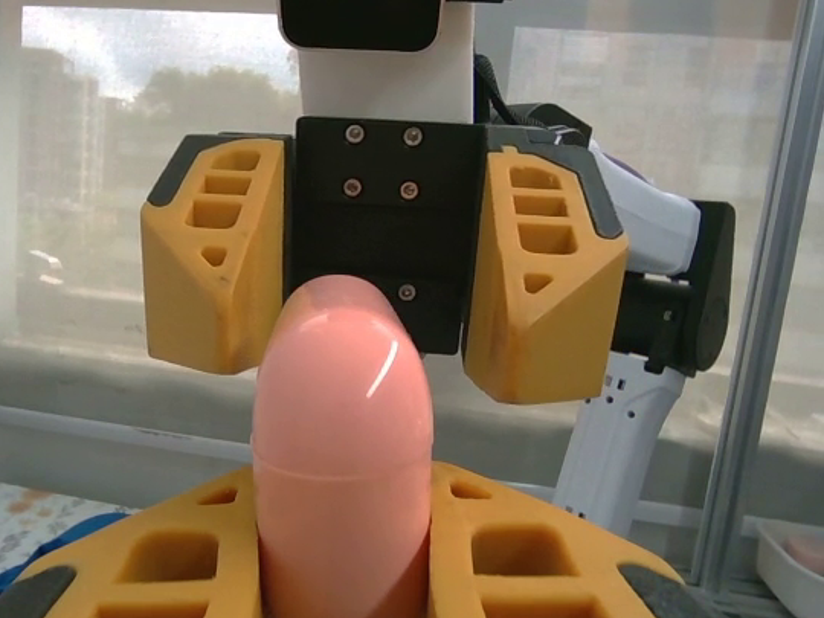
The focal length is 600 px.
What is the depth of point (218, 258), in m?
0.112
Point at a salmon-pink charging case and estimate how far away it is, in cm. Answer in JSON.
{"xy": [344, 420], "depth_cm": 6.2}
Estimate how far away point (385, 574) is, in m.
0.065
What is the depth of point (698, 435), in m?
0.785
